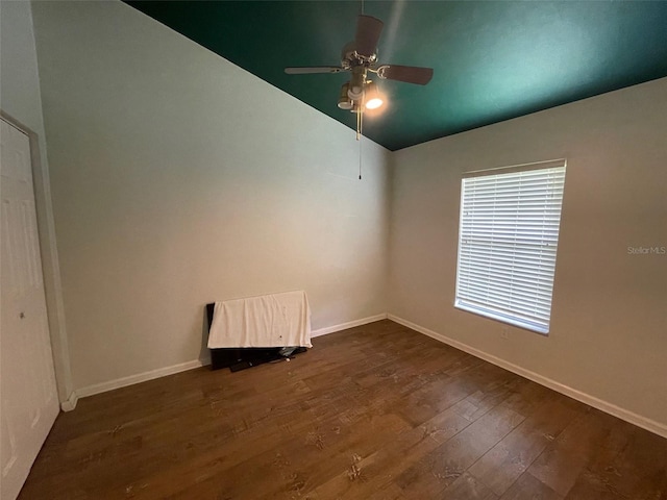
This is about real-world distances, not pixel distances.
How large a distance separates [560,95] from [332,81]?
185cm

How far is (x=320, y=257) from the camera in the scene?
10.7 feet

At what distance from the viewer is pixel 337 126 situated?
10.5ft

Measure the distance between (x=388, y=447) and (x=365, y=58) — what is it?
237 cm

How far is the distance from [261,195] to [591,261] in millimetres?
2941

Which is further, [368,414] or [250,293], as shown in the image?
[250,293]

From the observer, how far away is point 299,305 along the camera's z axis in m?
3.09

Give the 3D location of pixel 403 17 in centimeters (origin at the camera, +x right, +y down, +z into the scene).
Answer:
(46, -153, 176)

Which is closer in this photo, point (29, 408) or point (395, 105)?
point (29, 408)

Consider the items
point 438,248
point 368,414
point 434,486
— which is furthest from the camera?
point 438,248

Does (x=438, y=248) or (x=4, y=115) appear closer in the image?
(x=4, y=115)

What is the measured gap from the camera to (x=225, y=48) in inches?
93.5

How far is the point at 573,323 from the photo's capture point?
221 centimetres

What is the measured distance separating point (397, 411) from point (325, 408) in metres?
0.55

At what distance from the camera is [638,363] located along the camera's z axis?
6.26 ft

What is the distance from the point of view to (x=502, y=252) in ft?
8.82

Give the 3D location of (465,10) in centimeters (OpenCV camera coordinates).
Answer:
(80, -145, 162)

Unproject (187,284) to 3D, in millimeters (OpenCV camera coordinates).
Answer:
(-1385, 330, 2527)

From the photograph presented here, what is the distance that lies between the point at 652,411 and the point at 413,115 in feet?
9.93

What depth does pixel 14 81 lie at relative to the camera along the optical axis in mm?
1565

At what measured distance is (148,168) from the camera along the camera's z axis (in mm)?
2273

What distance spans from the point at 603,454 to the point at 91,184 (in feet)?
13.2

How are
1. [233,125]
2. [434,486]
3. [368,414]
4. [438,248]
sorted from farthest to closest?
[438,248] > [233,125] > [368,414] > [434,486]
